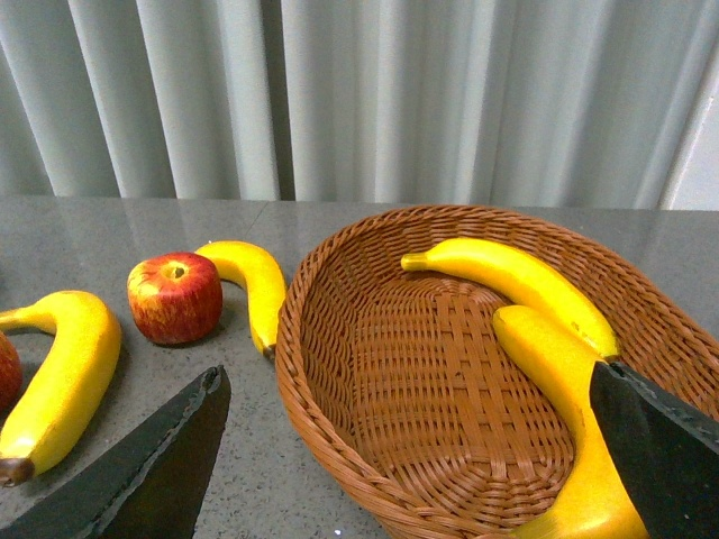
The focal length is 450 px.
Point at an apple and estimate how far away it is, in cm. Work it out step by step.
Position in the image: (173, 286)
Endpoints: (168, 254), (183, 343)
Size in the image = sqrt((183 - 168)^2 + (343 - 254)^2) = 90 px
Physical size ≈ 7.4 cm
Distance = focal length * physical size / size in the image = 450 * 7.4 / 90 = 37.0 cm
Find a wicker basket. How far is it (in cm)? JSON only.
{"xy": [406, 398], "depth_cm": 29.5}
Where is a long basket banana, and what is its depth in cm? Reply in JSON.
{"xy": [592, 508], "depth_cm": 18.8}
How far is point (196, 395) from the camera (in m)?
0.086
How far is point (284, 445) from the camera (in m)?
0.274
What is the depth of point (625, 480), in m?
0.090
